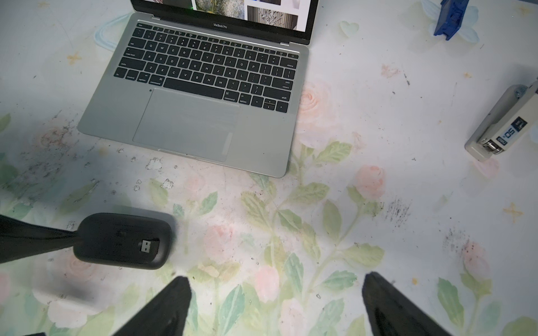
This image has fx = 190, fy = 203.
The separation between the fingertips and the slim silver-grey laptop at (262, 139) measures 20.8cm.
